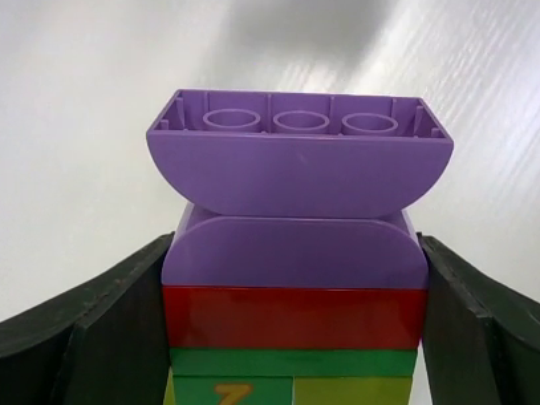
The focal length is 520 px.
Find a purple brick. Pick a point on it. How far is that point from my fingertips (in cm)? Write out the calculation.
Where the fingertips would meet: at (298, 247), depth ≈ 14.9 cm
Purple brick: at (239, 152), depth ≈ 10.7 cm
Forward = object depth − fingertip depth = 10.7 − 14.9 = -4.2 cm
Right of the fingertips ≈ -1.0 cm
Down from the fingertips ≈ -2.5 cm
Total distance = √(forward² + right² + down²) = √((-4.2)² + (-1.0)² + (-2.5)²) = 5.0 cm
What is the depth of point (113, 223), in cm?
25.0
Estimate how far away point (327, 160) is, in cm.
10.8
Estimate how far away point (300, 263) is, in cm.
11.9
